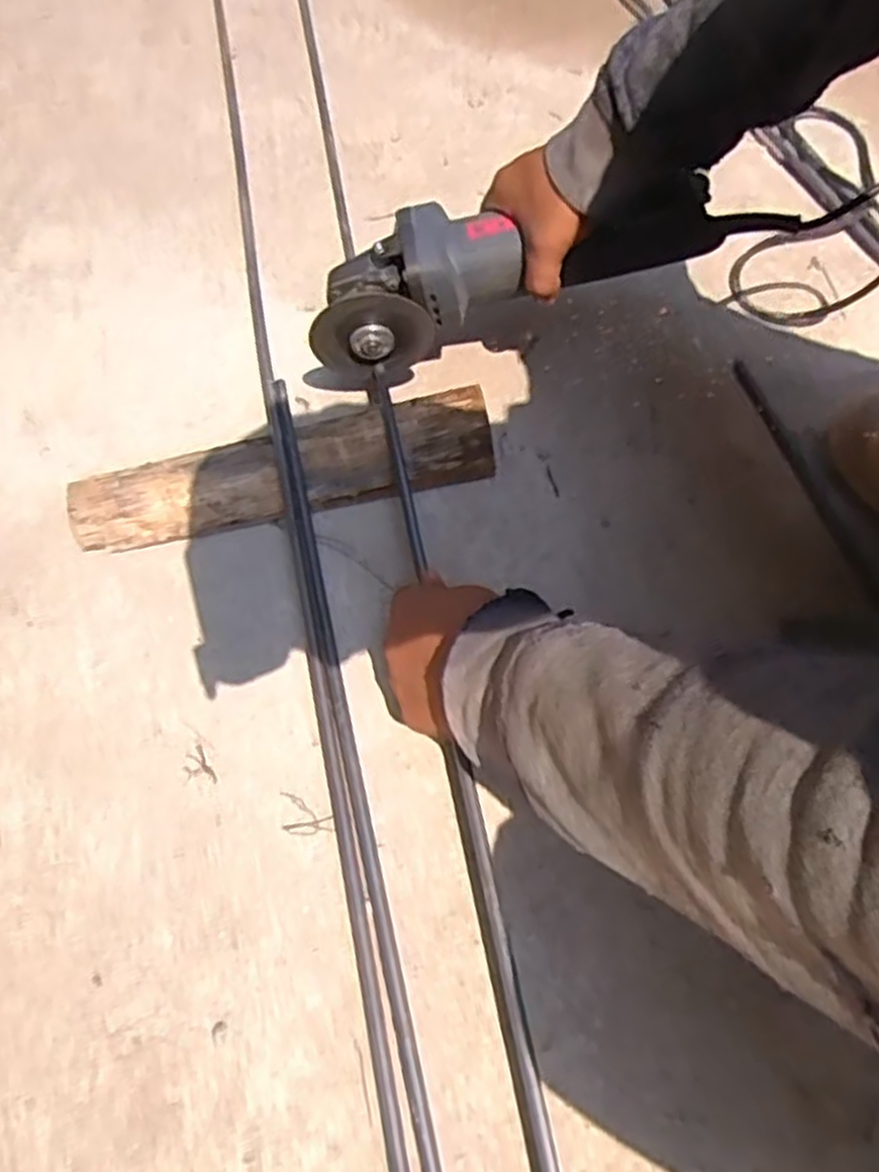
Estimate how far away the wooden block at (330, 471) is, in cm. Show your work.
Opposite edges: (68, 515), (491, 431)
Real span ≈ 30.4 cm
Span in the image = sqrt((491 - 68)^2 + (515 - 431)^2) = 431 px
Focal length ≈ 800 px
Depth = focal length * real span / span in the image = 800 * 30.4 / 431 = 56.4 cm
